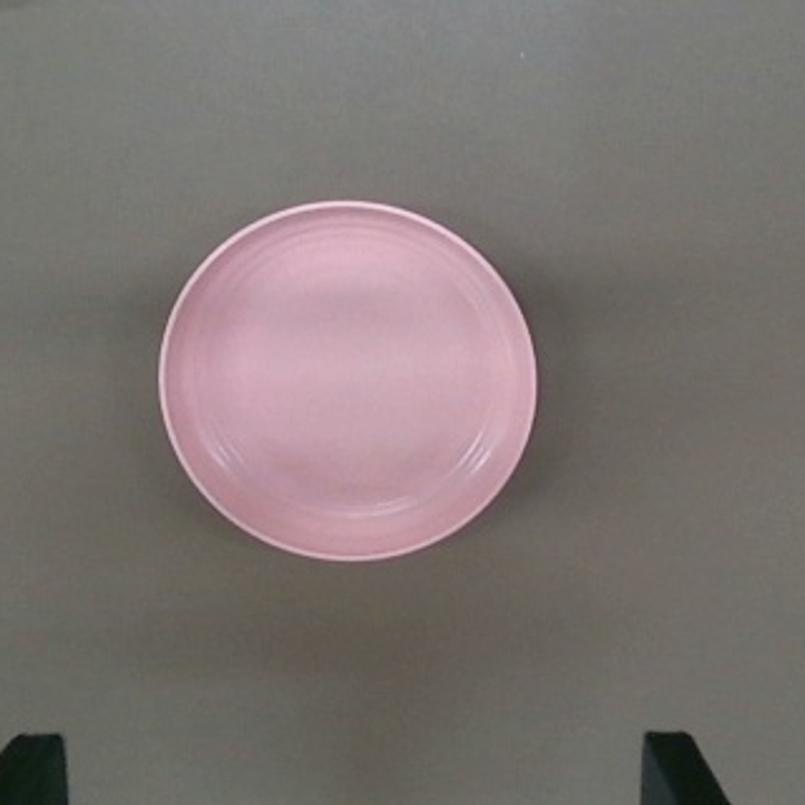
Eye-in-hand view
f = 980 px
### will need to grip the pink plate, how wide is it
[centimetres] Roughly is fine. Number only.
20

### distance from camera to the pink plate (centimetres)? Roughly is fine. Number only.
53

